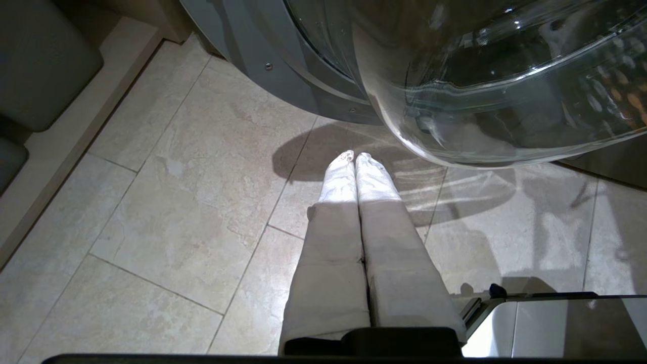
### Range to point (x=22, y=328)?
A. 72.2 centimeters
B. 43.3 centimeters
A

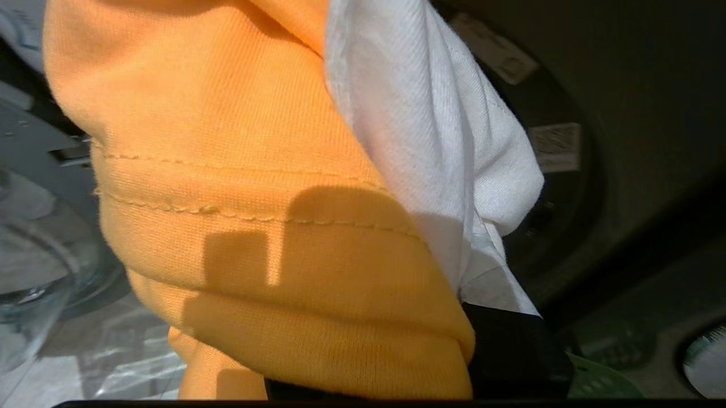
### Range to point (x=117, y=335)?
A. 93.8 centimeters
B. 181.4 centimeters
A

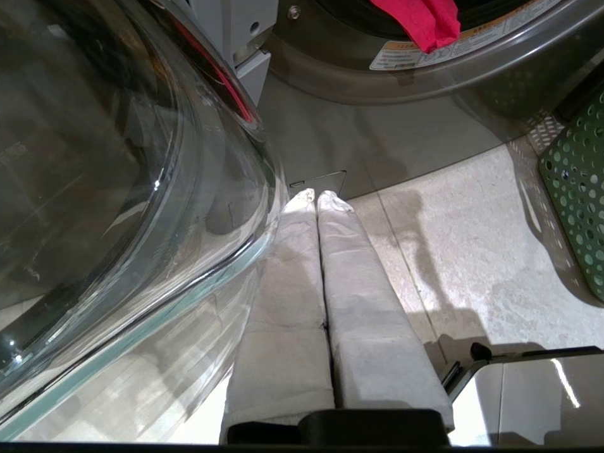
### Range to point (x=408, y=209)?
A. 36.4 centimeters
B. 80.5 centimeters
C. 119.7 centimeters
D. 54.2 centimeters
B

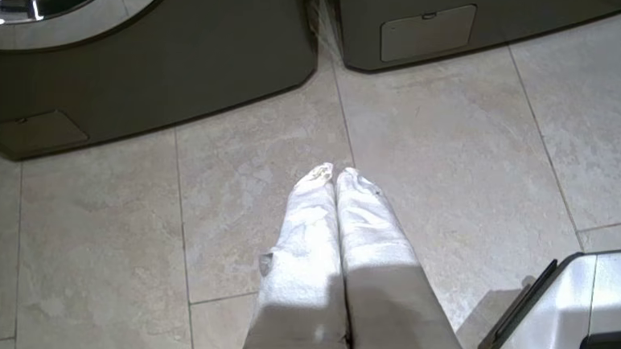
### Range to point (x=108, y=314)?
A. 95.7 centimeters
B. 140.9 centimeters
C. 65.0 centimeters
A

